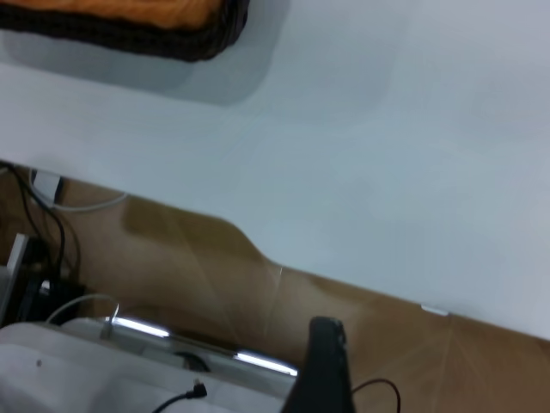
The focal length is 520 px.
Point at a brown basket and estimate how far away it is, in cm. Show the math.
Location: (199, 45)
Opposite edges: (40, 34), (242, 30)
Size in the image = sqrt((242 - 40)^2 + (34 - 30)^2) = 202 px
True size ≈ 17.5 cm
Depth = focal length * true size / size in the image = 520 * 17.5 / 202 = 45.0 cm
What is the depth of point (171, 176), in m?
0.45
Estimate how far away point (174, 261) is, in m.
1.16
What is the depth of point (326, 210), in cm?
43.5
